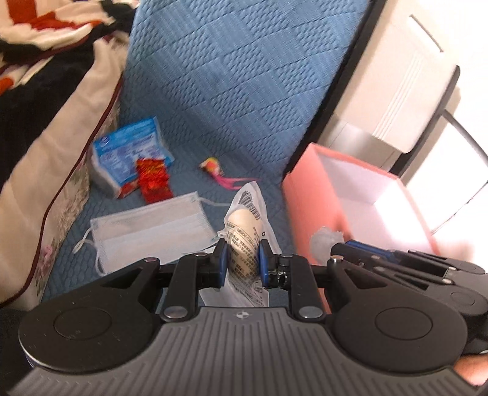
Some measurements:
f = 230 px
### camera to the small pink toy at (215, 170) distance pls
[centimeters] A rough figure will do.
Somewhere near 43 centimeters.

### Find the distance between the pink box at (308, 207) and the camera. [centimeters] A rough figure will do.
Maybe 39 centimeters.

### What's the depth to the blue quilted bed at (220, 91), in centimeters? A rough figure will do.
Somewhere near 37 centimeters.

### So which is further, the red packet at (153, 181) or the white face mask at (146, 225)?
The red packet, by depth.

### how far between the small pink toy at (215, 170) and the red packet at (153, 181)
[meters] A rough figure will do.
That's roughly 0.12 meters.

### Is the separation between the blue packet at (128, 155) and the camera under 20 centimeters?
no

